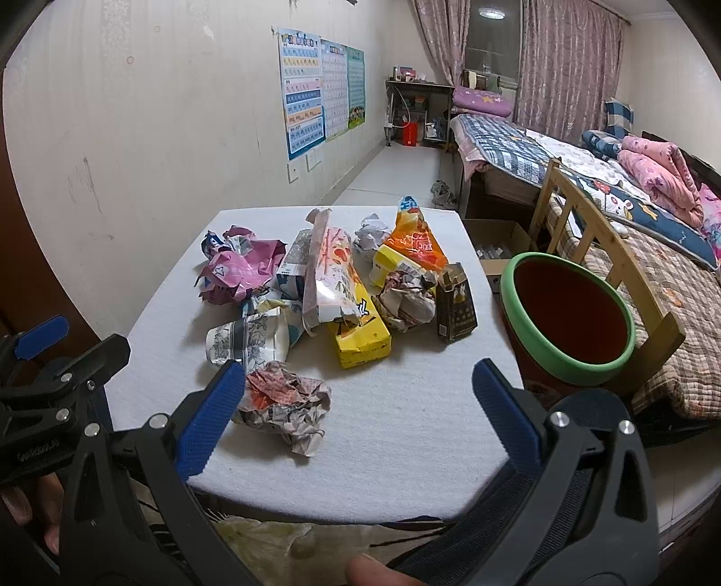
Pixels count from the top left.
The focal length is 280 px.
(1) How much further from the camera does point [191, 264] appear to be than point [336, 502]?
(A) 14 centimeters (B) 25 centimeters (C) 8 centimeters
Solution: (B)
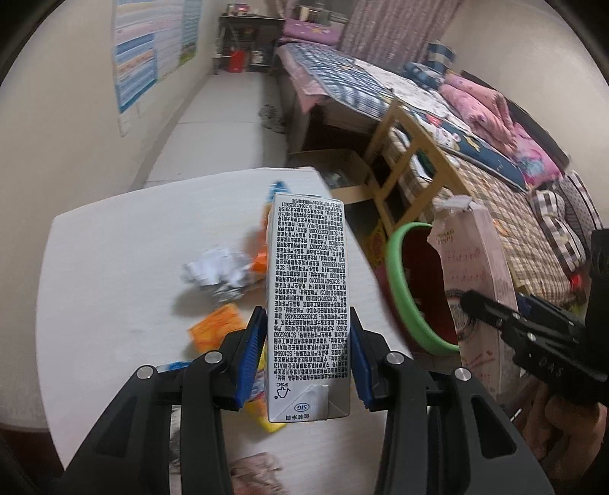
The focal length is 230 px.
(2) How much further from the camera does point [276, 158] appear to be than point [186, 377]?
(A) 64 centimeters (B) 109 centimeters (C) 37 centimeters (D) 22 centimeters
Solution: (B)
